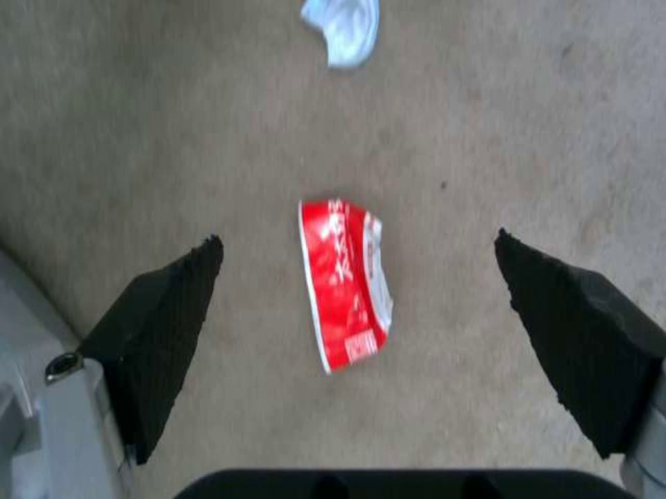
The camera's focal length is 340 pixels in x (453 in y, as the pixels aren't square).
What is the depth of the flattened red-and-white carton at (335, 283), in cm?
43.0
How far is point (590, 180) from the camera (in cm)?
48.7
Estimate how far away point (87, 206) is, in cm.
40.8
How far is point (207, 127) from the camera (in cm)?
42.4
